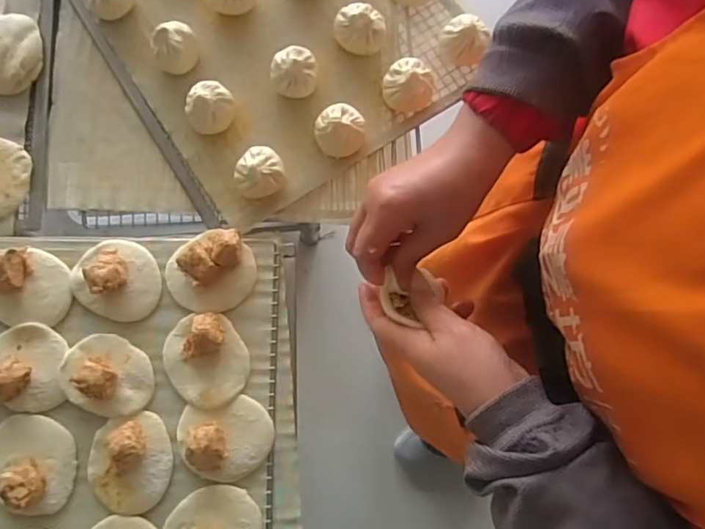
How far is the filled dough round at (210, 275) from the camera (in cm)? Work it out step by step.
Opposite edges: (165, 270), (257, 270)
Real size ≈ 9.7 cm
Size in the image = 257 − 165 = 92 px
Focal length ≈ 560 px
Distance from the camera = focal length × real size ÷ size in the image = 560 × 9.7 ÷ 92 = 59.0 cm
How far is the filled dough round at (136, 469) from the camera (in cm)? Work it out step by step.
Opposite edges: (139, 413), (139, 515)
Real size ≈ 10.3 cm
Size in the image = 515 − 413 = 102 px
Distance from the camera = focal length × real size ÷ size in the image = 560 × 10.3 ÷ 102 = 56.5 cm
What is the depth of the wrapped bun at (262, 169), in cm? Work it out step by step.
Opposite edges: (259, 145), (259, 200)
Real size ≈ 6.0 cm
Size in the image = 200 − 145 = 55 px
Distance from the camera = focal length × real size ÷ size in the image = 560 × 6.0 ÷ 55 = 61.1 cm
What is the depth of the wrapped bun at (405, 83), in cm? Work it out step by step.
Opposite edges: (408, 56), (408, 117)
Real size ≈ 6.9 cm
Size in the image = 117 − 56 = 61 px
Distance from the camera = focal length × real size ÷ size in the image = 560 × 6.9 ÷ 61 = 63.3 cm
